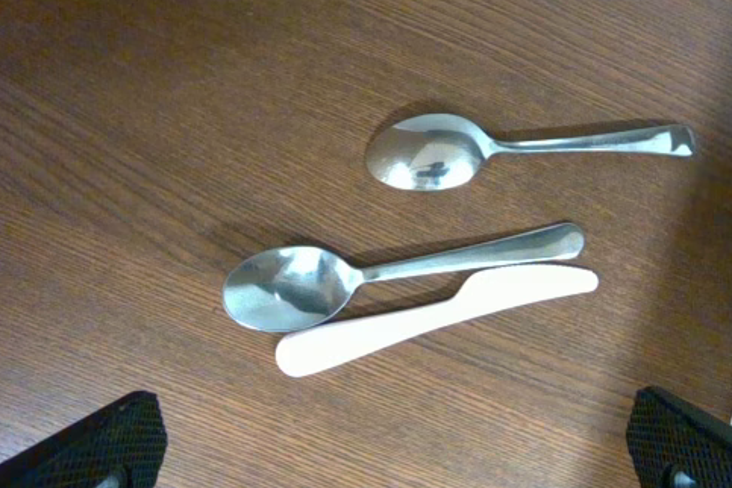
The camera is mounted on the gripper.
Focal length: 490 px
How close are the fingertips to the spoon at x=426, y=155, distance-wise? A rough figure will do. -> 189 mm
